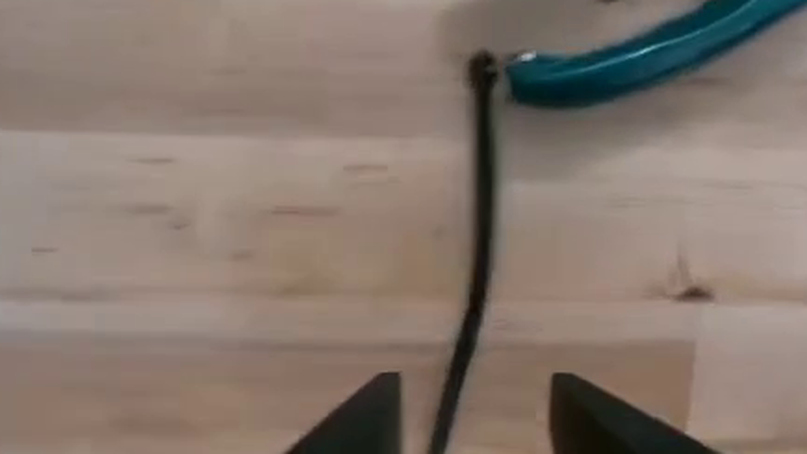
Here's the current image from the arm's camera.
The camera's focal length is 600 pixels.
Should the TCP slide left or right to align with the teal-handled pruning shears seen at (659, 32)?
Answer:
right
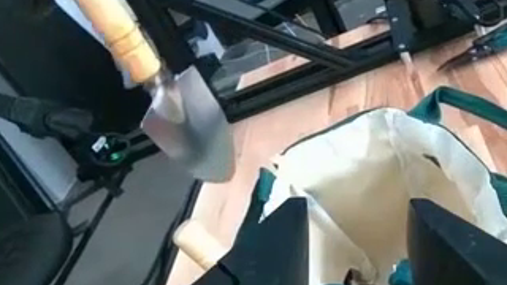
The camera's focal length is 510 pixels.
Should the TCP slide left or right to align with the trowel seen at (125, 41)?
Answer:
left
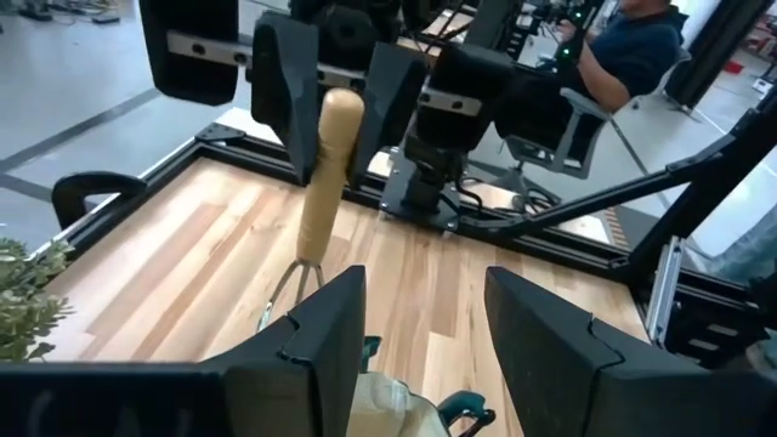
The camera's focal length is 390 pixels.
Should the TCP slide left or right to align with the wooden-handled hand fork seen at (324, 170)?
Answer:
left
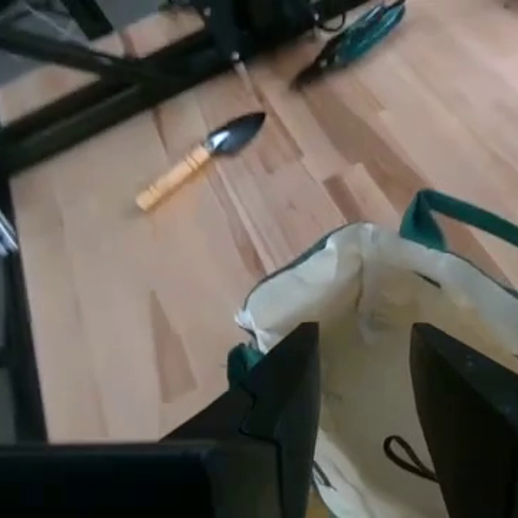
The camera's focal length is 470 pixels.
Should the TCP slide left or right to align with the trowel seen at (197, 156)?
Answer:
left
